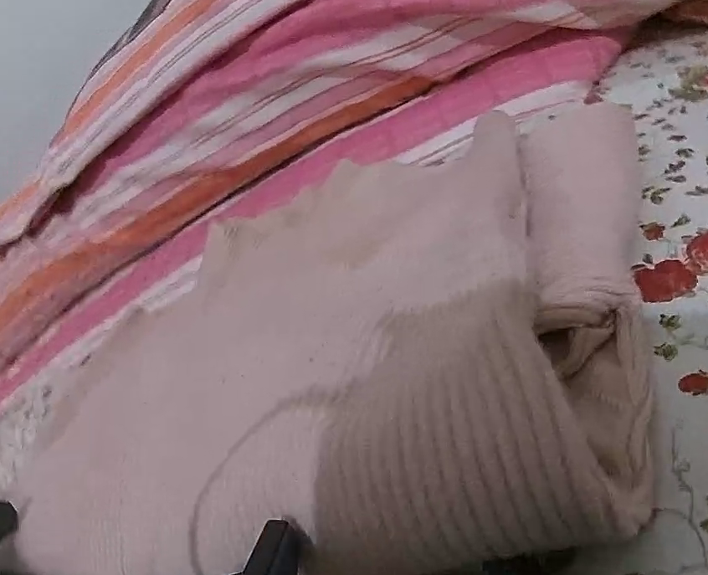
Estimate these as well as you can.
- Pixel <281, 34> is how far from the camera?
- 14.3 inches
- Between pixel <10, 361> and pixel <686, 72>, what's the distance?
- 35.4 inches
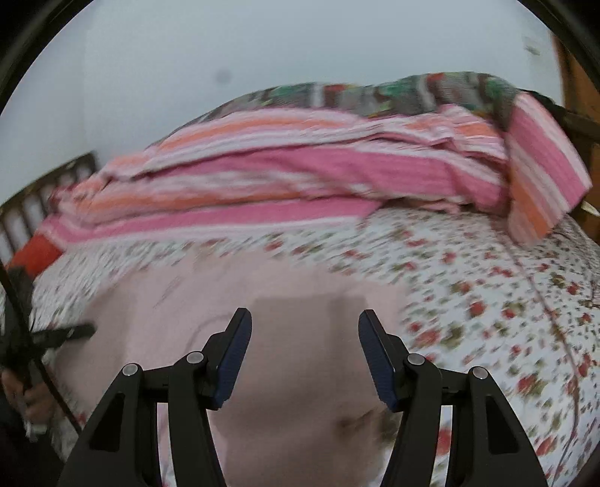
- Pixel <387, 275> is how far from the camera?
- 10.7 inches
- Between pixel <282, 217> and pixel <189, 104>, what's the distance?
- 23.4 inches
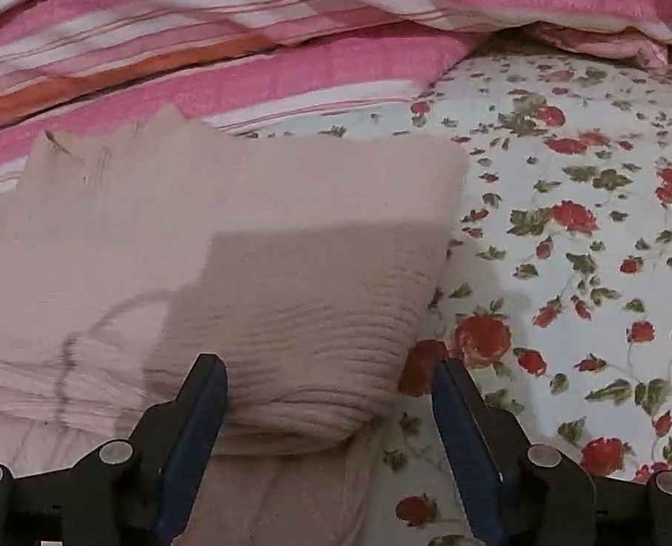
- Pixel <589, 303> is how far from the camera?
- 5.5 inches
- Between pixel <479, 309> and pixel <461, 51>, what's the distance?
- 9.5 inches
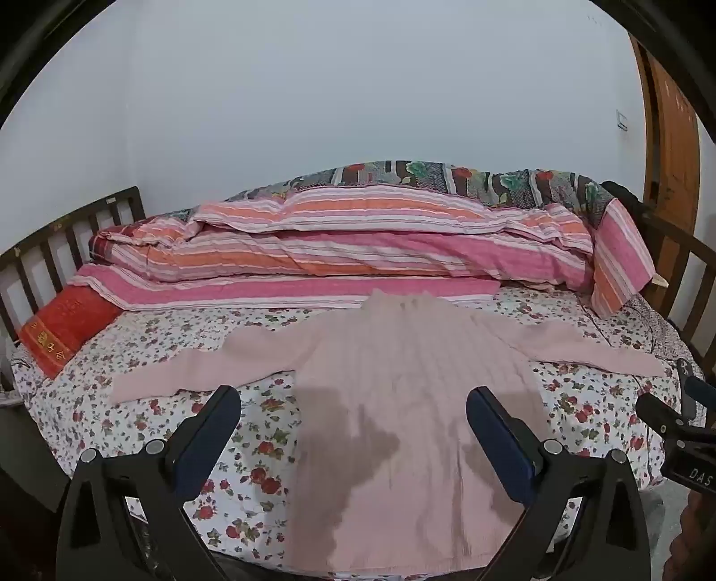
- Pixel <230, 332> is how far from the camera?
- 20.1 inches
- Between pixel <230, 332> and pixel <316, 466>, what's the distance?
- 13.2 inches
